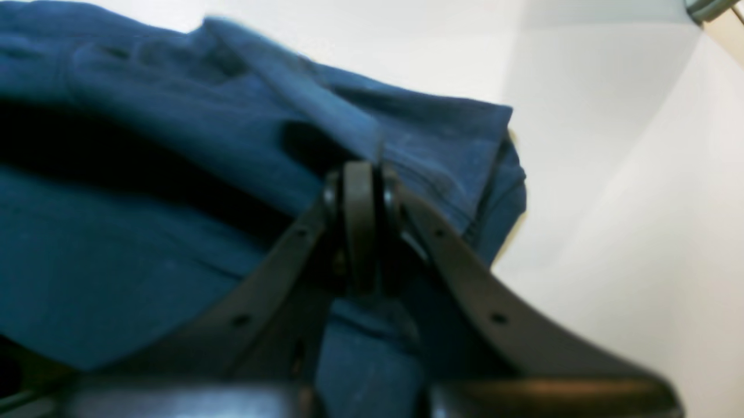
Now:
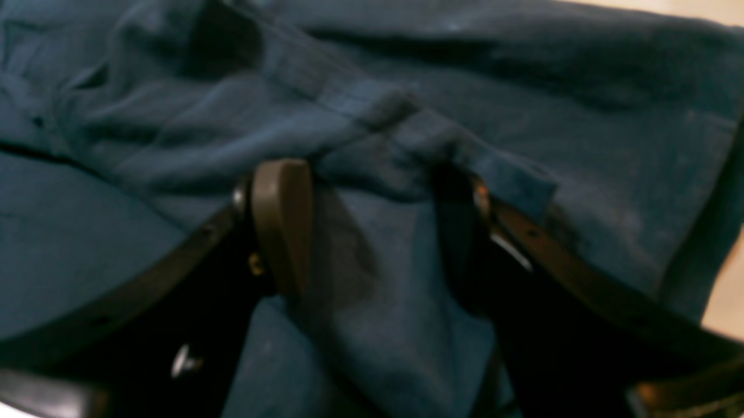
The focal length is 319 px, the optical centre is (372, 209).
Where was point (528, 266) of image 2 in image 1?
on the gripper
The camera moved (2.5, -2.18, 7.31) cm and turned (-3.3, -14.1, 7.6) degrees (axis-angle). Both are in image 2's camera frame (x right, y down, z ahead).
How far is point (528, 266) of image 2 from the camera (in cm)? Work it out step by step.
Same point in image 1: it moves with the camera, so can't triangulate
Depth ≈ 7.0 cm
